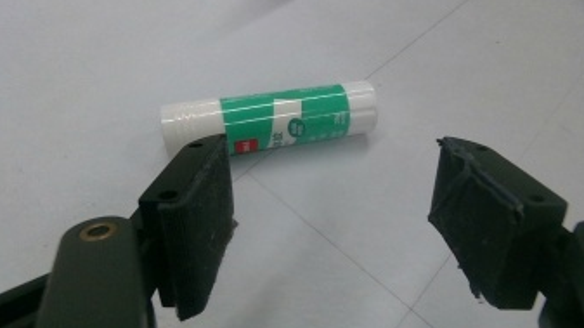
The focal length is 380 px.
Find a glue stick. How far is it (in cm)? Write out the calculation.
Location: (267, 118)
Edges: (163, 134), (374, 108)
Size in pixels = sqrt((374 - 163)^2 + (134 - 108)^2) = 213 px
Real size: about 9.4 cm
Depth = focal length * real size / size in pixels = 380 * 9.4 / 213 = 16.8 cm
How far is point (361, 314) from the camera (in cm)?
14.4
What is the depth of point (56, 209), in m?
0.16
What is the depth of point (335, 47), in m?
0.23
